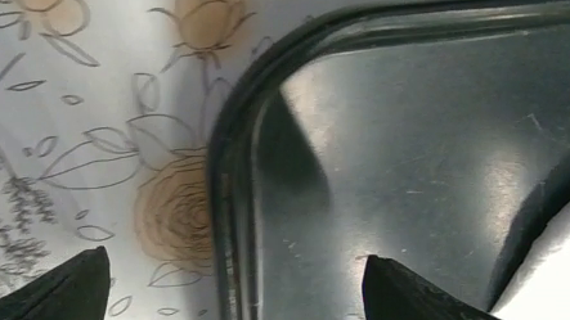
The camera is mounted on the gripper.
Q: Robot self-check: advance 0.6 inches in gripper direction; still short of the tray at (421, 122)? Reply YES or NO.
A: YES
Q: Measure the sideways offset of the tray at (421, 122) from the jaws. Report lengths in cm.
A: 5.3 centimeters right
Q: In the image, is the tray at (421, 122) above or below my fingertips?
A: above
